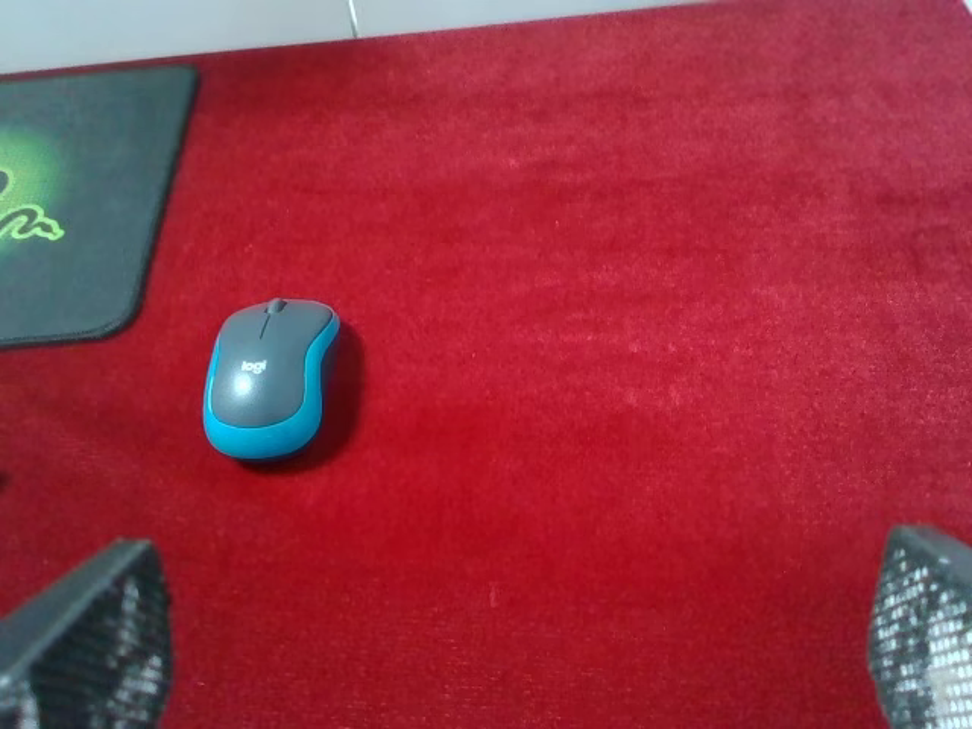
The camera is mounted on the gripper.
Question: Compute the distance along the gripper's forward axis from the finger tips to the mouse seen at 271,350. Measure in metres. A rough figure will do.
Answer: 0.30 metres

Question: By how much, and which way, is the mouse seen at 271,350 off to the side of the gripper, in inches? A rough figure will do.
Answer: 4 inches left

